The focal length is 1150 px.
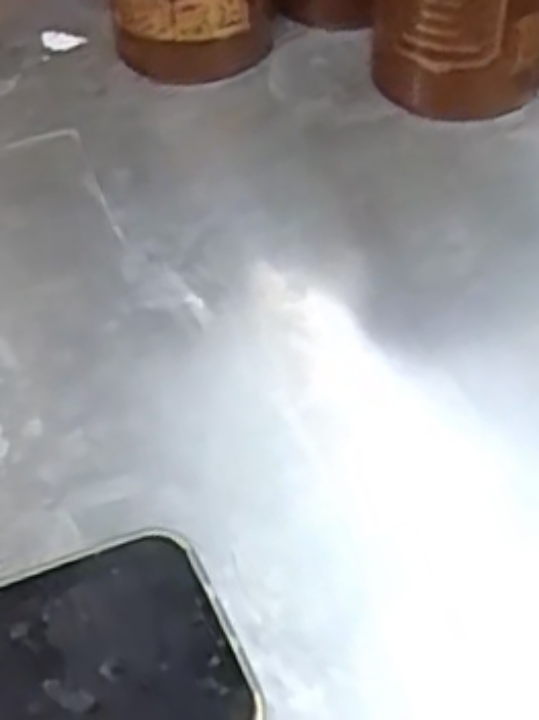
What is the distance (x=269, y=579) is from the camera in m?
0.36

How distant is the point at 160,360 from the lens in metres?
0.42

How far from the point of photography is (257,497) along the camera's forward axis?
381mm

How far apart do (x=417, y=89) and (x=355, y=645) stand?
266mm

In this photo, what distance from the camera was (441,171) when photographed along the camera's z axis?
49.2 centimetres

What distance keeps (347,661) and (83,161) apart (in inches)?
10.45

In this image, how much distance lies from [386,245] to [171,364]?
10.8 centimetres

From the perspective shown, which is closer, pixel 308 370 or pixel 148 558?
pixel 148 558

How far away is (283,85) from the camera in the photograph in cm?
54.5

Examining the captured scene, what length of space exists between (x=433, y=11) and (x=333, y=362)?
16.8 cm

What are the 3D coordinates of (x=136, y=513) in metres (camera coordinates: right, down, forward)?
(-0.043, 0.050, 0.376)

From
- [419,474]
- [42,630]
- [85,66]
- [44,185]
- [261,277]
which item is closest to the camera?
[42,630]

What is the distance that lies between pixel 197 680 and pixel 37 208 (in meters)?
0.24

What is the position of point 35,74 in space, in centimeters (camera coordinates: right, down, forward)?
(-11.4, -14.0, 54.8)

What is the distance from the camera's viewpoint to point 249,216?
0.48 m

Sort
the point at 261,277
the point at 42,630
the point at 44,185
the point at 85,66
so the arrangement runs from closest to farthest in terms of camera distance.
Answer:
the point at 42,630 < the point at 261,277 < the point at 44,185 < the point at 85,66

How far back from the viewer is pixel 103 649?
12.96 inches

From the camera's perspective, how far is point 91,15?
566 millimetres

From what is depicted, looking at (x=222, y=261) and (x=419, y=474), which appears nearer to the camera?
(x=419, y=474)

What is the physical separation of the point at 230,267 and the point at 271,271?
0.054 ft

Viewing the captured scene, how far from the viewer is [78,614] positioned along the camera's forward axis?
33.6cm

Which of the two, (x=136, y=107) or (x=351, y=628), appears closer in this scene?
(x=351, y=628)

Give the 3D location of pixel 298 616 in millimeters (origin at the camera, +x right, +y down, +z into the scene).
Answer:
(8, 76, 354)
